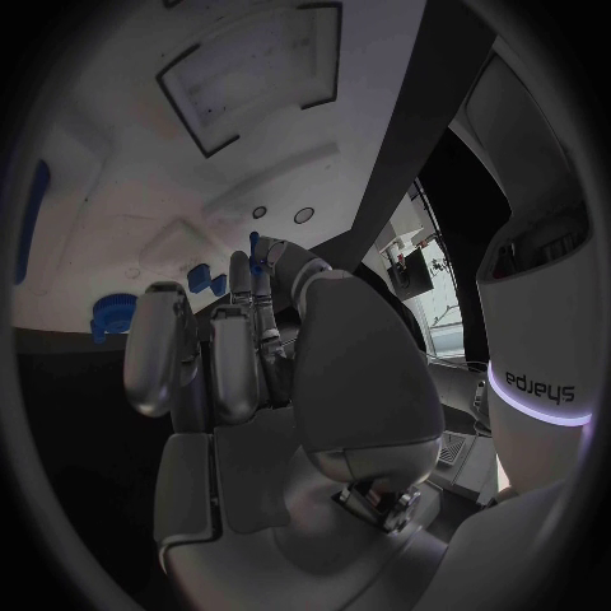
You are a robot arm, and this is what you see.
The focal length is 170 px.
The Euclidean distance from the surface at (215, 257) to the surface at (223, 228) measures 0.040 m.
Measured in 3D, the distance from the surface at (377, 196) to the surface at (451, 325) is 3.989 m.
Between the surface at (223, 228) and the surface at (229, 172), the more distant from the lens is the surface at (223, 228).
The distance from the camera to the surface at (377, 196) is 0.208 m.
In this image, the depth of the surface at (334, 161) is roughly 0.117 m.
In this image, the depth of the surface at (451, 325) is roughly 2.763 m.
